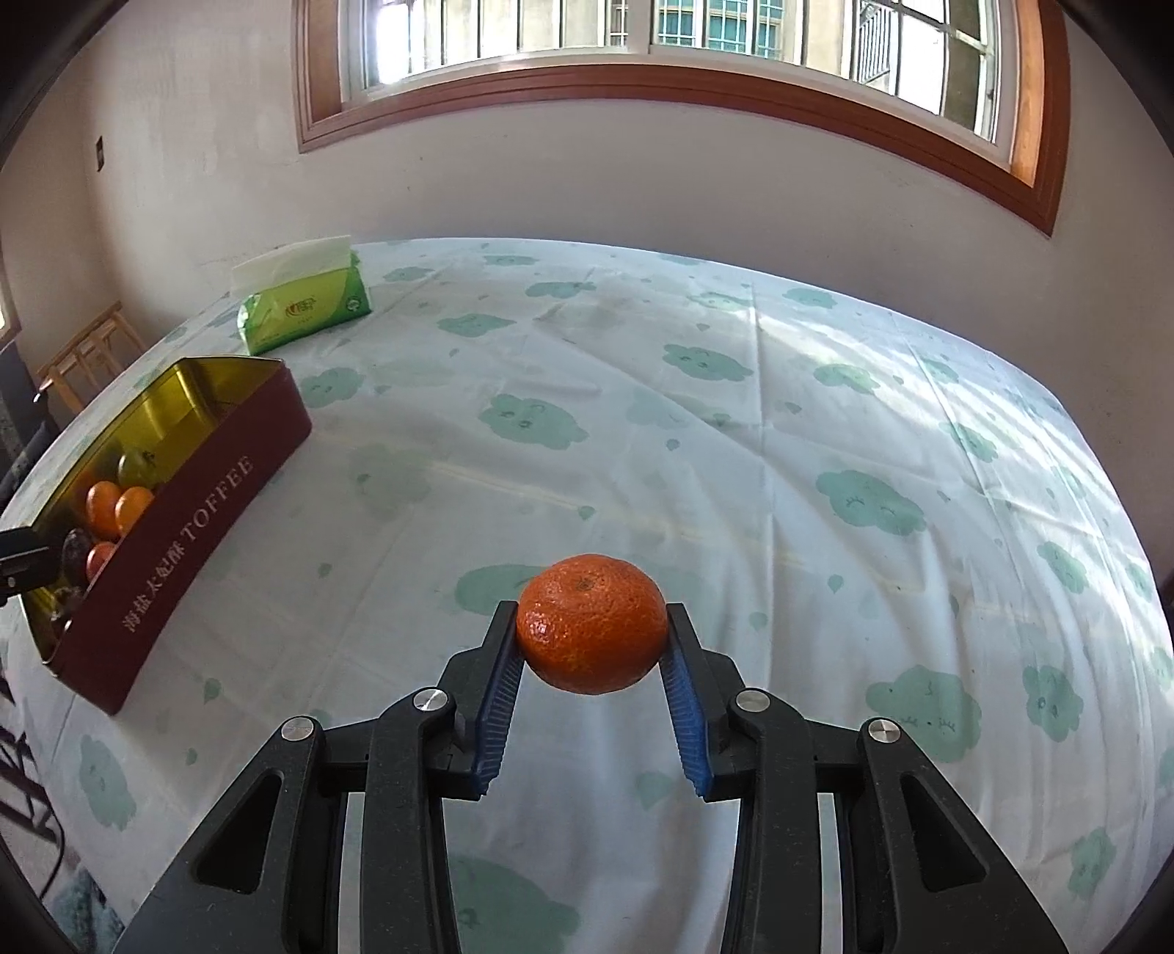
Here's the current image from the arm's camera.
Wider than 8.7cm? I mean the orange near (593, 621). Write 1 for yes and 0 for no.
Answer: 0
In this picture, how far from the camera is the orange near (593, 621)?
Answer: 9.9cm.
